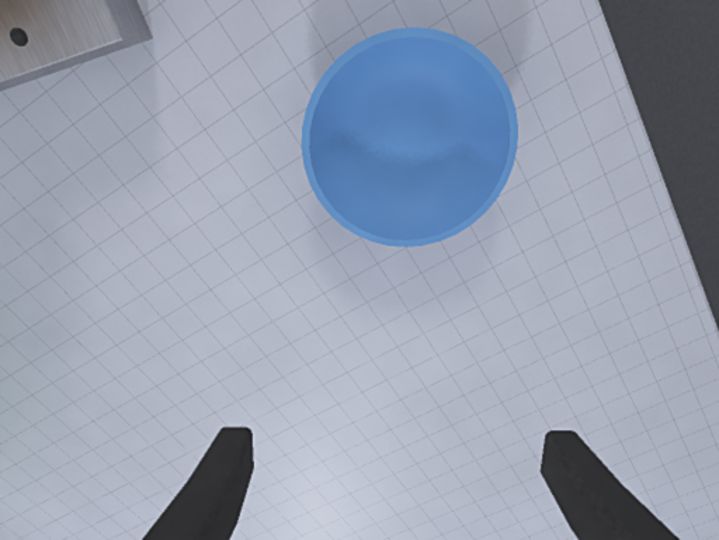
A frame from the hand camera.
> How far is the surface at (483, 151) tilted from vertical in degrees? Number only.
42
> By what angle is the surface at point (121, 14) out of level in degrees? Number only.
90
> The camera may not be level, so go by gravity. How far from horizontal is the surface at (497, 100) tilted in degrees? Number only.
64
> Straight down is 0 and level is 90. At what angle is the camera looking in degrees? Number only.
25
